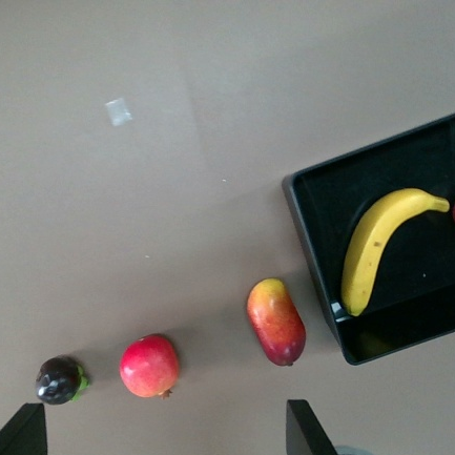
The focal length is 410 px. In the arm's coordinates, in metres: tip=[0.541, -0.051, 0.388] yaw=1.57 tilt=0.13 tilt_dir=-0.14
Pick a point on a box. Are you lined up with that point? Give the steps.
Box: pixel (429, 334)
Spot straight below the gripper: (192, 238)
Error right in the picture ≈ 0.280 m
Error up in the picture ≈ -0.104 m
Picture right, in the arm's axes = (cos(yaw), sin(yaw)) = (cos(1.57), sin(1.57)) = (0.001, 1.000)
Picture up, in the arm's axes = (-sin(yaw), cos(yaw)) = (-1.000, 0.001)
Move = error right × picture right + error up × picture up = 0.280 × (0.001, 1.000) + (-0.104) × (-1.000, 0.001) = (0.104, 0.280) m
Target = tip + move = (0.541, -0.051) + (0.104, 0.280) = (0.645, 0.229) m
Length of the move = √(0.104² + 0.280²) = 0.299 m
Lined up (within 0.02 m)? 0.299 ≥ 0.02, so no
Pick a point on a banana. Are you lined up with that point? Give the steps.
Banana: pixel (369, 252)
Spot straight below the gripper: (192, 238)
Error right in the picture ≈ 0.225 m
Error up in the picture ≈ -0.016 m
Picture right, in the arm's axes = (cos(yaw), sin(yaw)) = (cos(1.57), sin(1.57)) = (0.001, 1.000)
Picture up, in the arm's axes = (-sin(yaw), cos(yaw)) = (-1.000, 0.001)
Move = error right × picture right + error up × picture up = 0.225 × (0.001, 1.000) + (-0.016) × (-1.000, 0.001) = (0.016, 0.225) m
Target = tip + move = (0.541, -0.051) + (0.016, 0.225) = (0.557, 0.174) m
Length of the move = √(0.016² + 0.225²) = 0.226 m
Lined up (within 0.02 m)? 0.226 ≥ 0.02, so no
